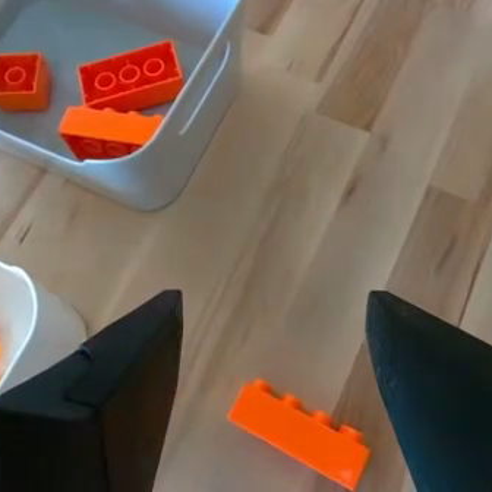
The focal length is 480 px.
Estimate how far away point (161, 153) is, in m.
0.233
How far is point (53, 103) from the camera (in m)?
0.320
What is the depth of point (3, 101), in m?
0.308
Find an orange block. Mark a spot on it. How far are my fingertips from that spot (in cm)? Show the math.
Where the fingertips would meet: pixel (283, 316), depth ≈ 11.0 cm
Orange block: pixel (297, 432), depth ≈ 21.8 cm
Ahead = object depth − fingertip depth = 21.8 − 11.0 = 10.8 cm
Right of the fingertips ≈ 1.7 cm
Down from the fingertips ≈ 7.3 cm
Distance = √(ahead² + right² + down²) = √(10.8² + 1.7² + 7.3²) = 13.1 cm
